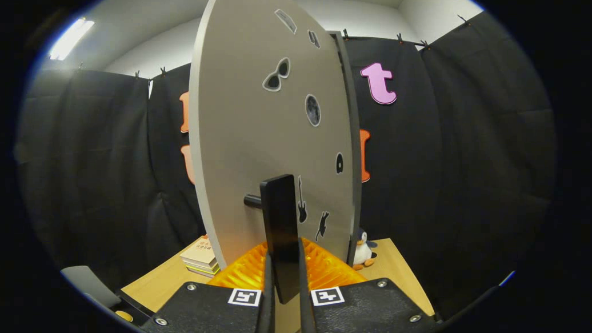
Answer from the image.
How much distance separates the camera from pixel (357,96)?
874 millimeters

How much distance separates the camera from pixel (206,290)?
59 millimeters

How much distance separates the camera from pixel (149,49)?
952 millimeters

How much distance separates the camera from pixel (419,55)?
767 millimeters

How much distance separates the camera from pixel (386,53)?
814 millimeters

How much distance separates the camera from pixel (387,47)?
807 millimeters

